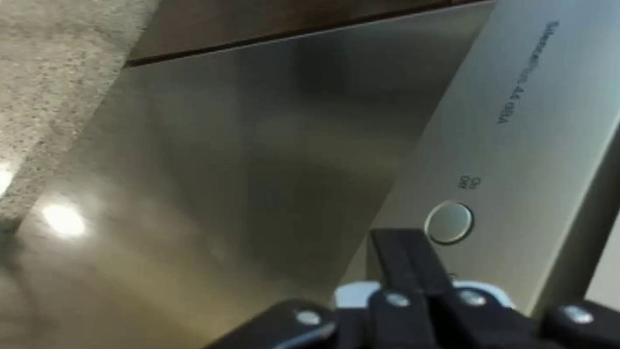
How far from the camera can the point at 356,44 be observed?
1.503ft

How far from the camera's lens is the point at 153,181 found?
0.616 meters

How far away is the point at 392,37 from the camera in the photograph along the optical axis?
0.429m

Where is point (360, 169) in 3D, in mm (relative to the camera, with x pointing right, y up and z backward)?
(30, 3, -389)

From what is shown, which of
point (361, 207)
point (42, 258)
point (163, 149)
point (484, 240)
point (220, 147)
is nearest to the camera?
point (484, 240)

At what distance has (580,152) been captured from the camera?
270 mm

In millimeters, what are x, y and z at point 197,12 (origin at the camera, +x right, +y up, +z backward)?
(-134, 190, -759)

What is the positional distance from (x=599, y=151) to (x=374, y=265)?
15.3cm

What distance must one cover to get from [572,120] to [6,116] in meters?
0.790

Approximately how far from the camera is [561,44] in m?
0.306

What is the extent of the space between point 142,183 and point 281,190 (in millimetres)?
242

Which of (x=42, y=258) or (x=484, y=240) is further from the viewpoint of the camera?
(x=42, y=258)

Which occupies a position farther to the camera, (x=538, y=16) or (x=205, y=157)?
(x=205, y=157)

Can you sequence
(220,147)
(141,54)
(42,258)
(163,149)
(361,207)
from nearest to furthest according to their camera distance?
(361,207) → (220,147) → (163,149) → (42,258) → (141,54)

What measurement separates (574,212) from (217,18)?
51.6 centimetres

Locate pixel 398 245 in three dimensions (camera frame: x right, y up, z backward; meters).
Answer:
(0.021, -0.017, -0.156)

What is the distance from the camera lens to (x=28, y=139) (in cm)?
88.3

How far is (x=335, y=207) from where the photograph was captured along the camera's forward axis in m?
0.389

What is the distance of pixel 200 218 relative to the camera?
0.507 m

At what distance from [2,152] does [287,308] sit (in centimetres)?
85.6

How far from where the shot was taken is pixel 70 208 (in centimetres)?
76.7

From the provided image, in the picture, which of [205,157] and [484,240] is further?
[205,157]

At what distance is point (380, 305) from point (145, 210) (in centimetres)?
50.2
